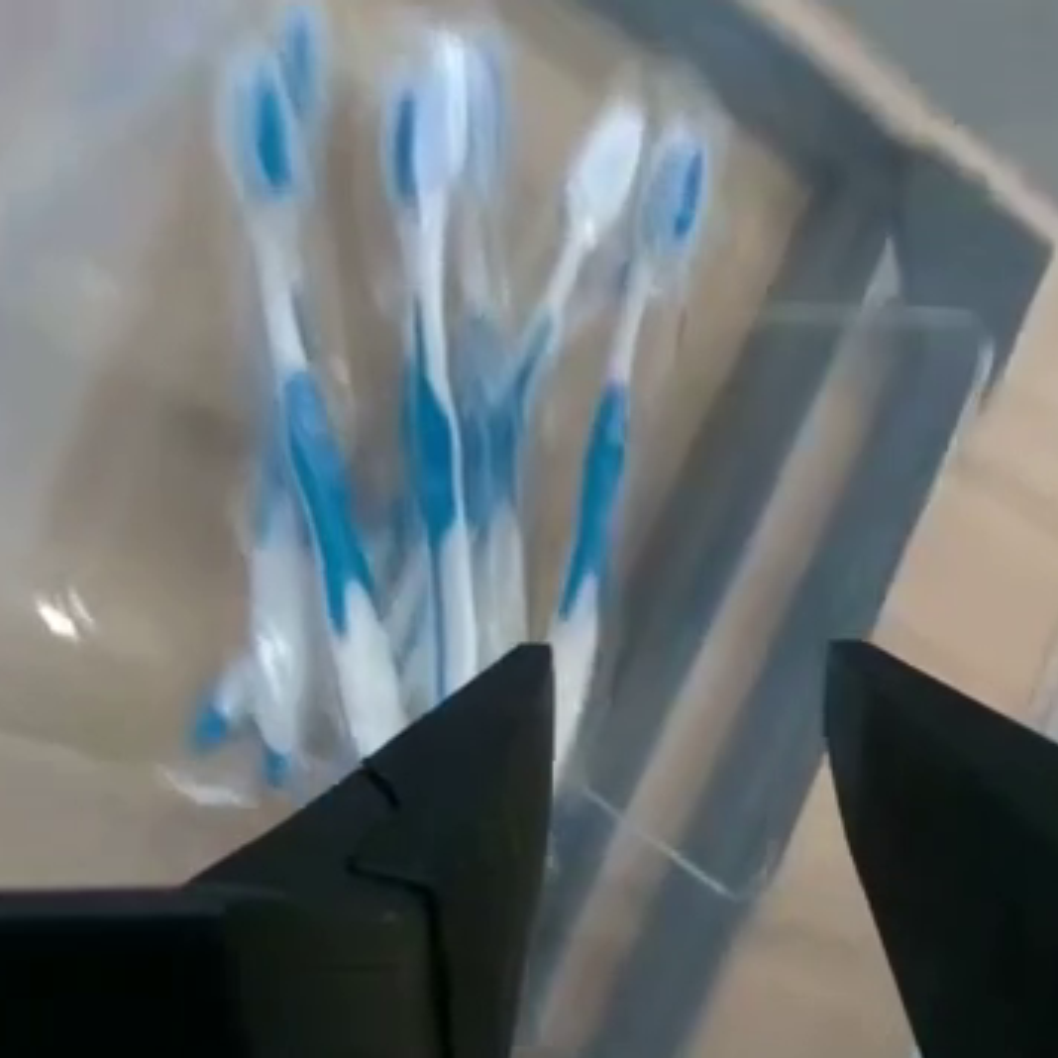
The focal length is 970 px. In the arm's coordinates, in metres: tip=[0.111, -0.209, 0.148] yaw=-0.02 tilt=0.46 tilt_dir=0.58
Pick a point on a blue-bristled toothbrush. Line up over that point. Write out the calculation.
Blue-bristled toothbrush: pixel (601, 176)
Where the gripper would land: (461, 552)
Gap right in the image: about 0.044 m
Gap up in the image: about 0.095 m
Image right, in the arm's axes = (cos(yaw), sin(yaw)) = (cos(-0.02), sin(-0.02)) = (1.000, -0.020)
Image up, in the arm's axes = (-sin(yaw), cos(yaw)) = (0.020, 1.000)
Move = gap right * image right + gap up * image up = 0.044 * (1.000, -0.020) + 0.095 * (0.020, 1.000) = (0.046, 0.094) m
Goal = tip + move = (0.111, -0.209) + (0.046, 0.094) = (0.157, -0.115) m
Length of the move = sqrt(0.046^2 + 0.094^2) = 0.105 m
Lined up to begin with (within 0.02 m)? 0.105 >= 0.02, so no
